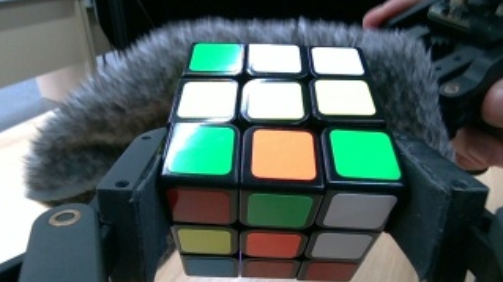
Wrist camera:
**Question:** Would you mind estimating how wide the puzzle cube is (centimetres)? Use a full sentence.
**Answer:** The width across the puzzle cube works out to 5.6 centimeters.

**Question:** Which one's further back, the grey fluffy cloth or the puzzle cube? Use a full sentence.
**Answer:** Seen from the camera, of the grey fluffy cloth and the puzzle cube the further one is the grey fluffy cloth.

